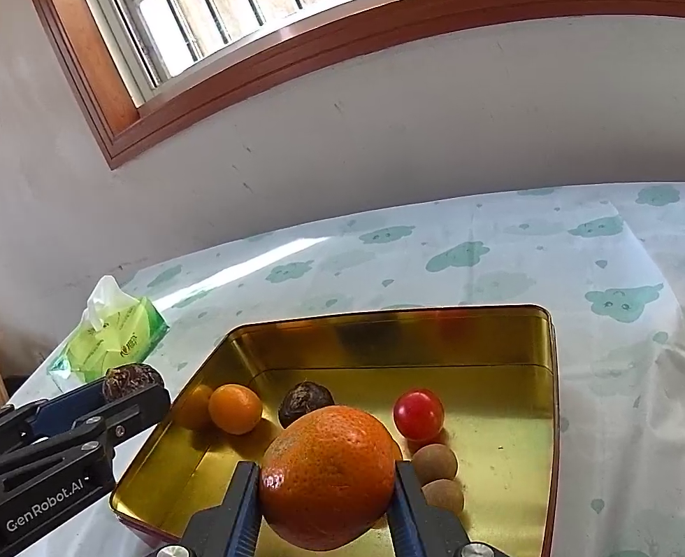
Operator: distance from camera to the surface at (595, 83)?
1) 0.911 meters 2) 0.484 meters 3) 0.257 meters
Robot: 2
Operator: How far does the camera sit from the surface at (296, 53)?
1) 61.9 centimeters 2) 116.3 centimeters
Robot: 1
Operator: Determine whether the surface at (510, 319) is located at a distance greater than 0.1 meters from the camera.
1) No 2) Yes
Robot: 2
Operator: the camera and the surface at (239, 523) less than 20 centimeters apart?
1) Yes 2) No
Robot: 1
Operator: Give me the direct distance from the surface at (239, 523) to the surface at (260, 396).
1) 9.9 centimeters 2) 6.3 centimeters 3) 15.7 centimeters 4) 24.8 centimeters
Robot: 4
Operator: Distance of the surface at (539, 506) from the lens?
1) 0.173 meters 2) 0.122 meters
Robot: 1
